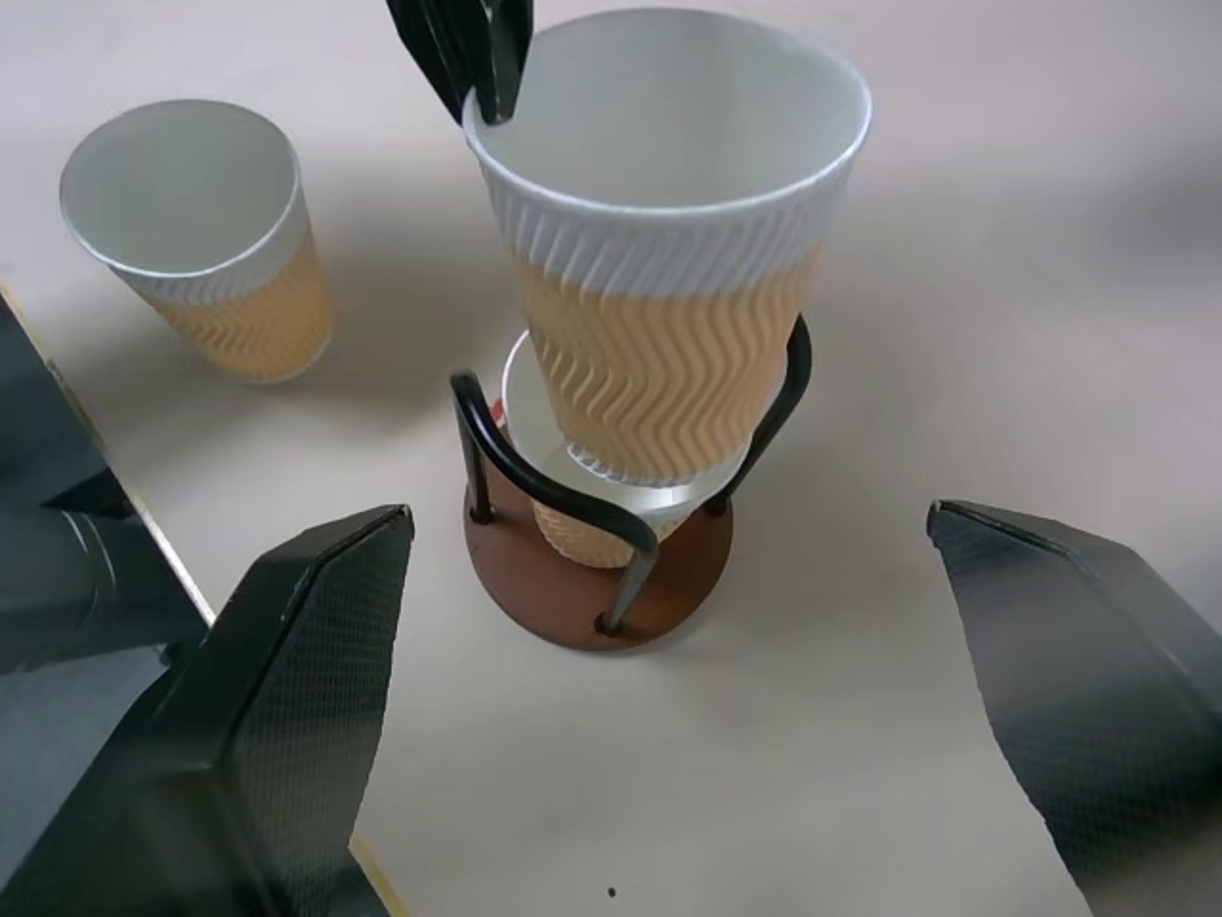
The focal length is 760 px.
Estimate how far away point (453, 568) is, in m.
0.289
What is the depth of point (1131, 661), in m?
0.065
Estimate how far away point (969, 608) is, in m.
0.092
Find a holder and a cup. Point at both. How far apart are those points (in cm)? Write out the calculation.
Holder: at (569, 602), depth ~ 28.2 cm
Cup: at (180, 191), depth ~ 27.3 cm
Gap in the image plane ~ 20.8 cm
Depth gap = 28.2 - 27.3 = 0.9 cm
Distance = sqrt(gap in the image plane**2 + depth gap**2) = sqrt(20.8**2 + 0.9**2) = 20.8 cm
